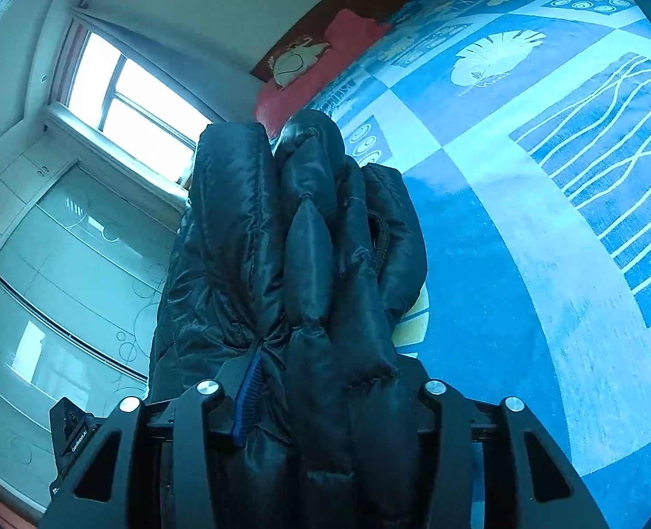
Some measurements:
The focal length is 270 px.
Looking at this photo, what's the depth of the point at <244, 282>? About 10.3 centimetres.
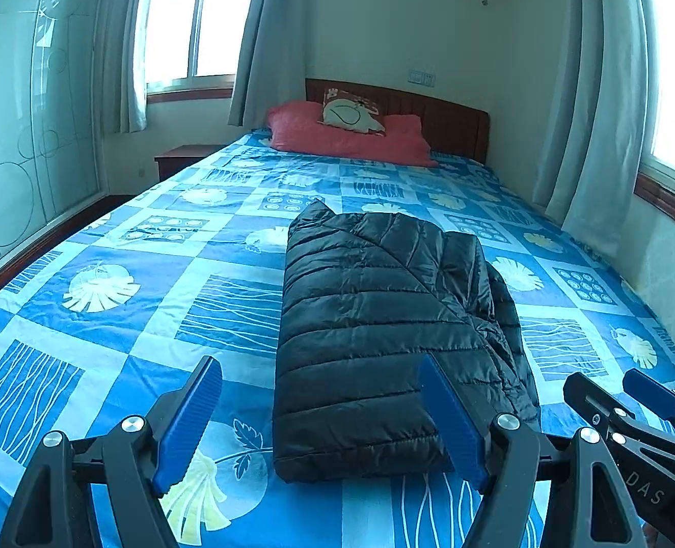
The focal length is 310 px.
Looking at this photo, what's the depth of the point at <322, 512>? About 19.9 centimetres.
